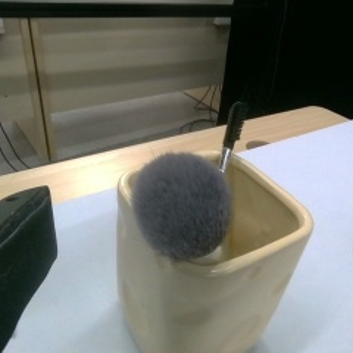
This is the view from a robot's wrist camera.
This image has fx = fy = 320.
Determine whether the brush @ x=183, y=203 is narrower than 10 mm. No.
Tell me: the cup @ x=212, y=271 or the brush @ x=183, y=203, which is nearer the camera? The brush.
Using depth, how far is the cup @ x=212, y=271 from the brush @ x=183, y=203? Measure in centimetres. 4.4 cm.
